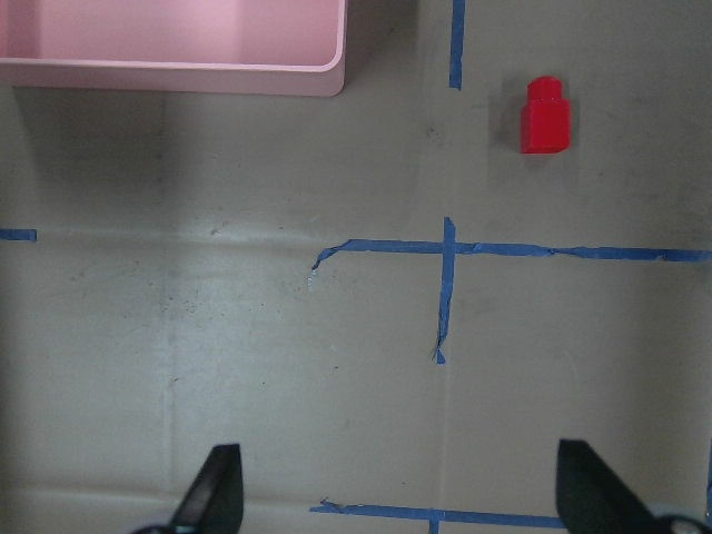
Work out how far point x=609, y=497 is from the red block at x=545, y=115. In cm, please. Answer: Roughly 34.6 cm.
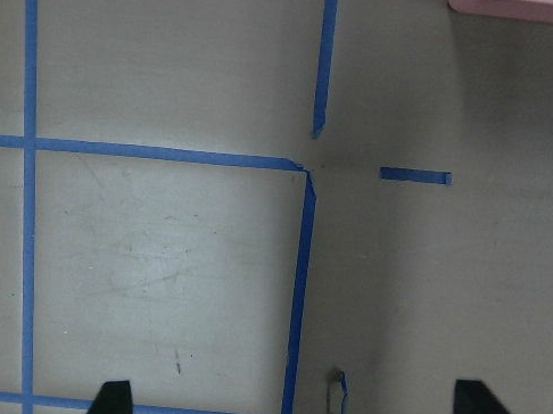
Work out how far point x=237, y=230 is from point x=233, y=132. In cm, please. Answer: Roughly 8.4 cm.
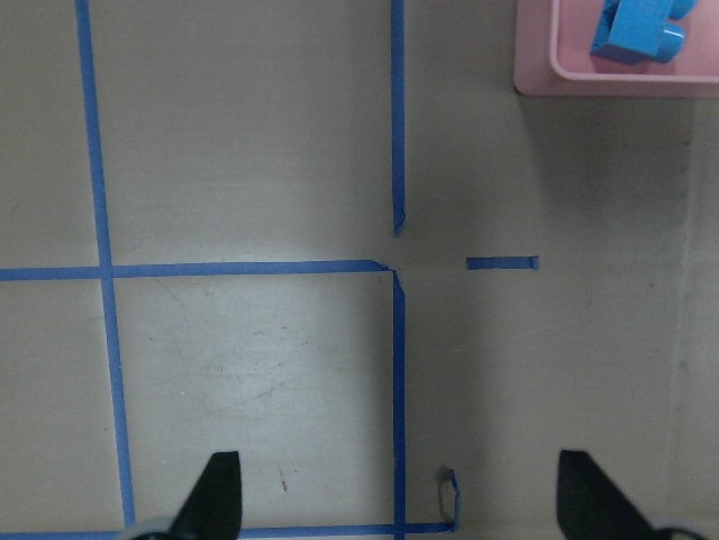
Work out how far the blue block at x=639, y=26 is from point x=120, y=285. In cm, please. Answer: Roughly 44.6 cm.
